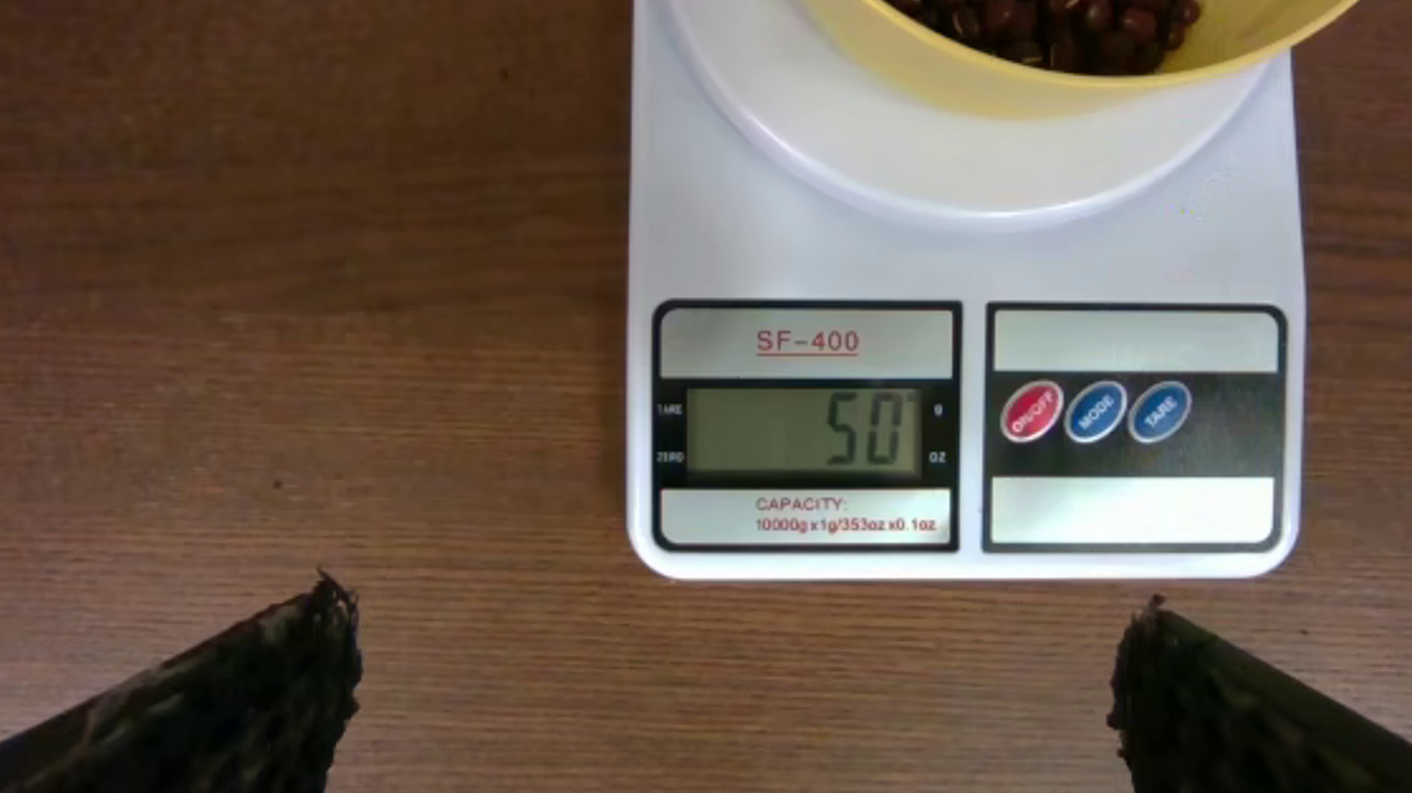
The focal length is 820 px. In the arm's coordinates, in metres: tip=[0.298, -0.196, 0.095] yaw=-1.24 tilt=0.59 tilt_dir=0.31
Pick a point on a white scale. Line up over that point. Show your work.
White scale: pixel (966, 309)
Spot straight below the gripper: (740, 562)
Error right in the picture ≈ 0.050 m
Error up in the picture ≈ 0.057 m
Picture right, in the arm's axes = (cos(yaw), sin(yaw)) = (cos(-1.24), sin(-1.24)) = (0.325, -0.946)
Picture up, in the arm's axes = (-sin(yaw), cos(yaw)) = (0.946, 0.325)
Move = error right · picture right + error up · picture up = 0.050 · (0.325, -0.946) + 0.057 · (0.946, 0.325) = (0.070, -0.029) m
New position = tip + move = (0.298, -0.196) + (0.070, -0.029) = (0.368, -0.225) m
Length of the move = √(0.070² + (-0.029)²) = 0.076 m
Already lined up (within 0.02 m)? 0.076 ≥ 0.02, so no
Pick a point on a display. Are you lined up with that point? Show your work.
Display: pixel (764, 430)
Spot straight below the gripper: (740, 562)
Error right in the picture ≈ 0.006 m
Error up in the picture ≈ 0.029 m
Picture right, in the arm's axes = (cos(yaw), sin(yaw)) = (cos(-1.24), sin(-1.24)) = (0.325, -0.946)
Picture up, in the arm's axes = (-sin(yaw), cos(yaw)) = (0.946, 0.325)
Move = error right · picture right + error up · picture up = 0.006 · (0.325, -0.946) + 0.029 · (0.946, 0.325) = (0.029, 0.004) m
New position = tip + move = (0.298, -0.196) + (0.029, 0.004) = (0.327, -0.192) m
Length of the move = √(0.029² + 0.004²) = 0.029 m
Lined up (within 0.02 m)? 0.029 ≥ 0.02, so no
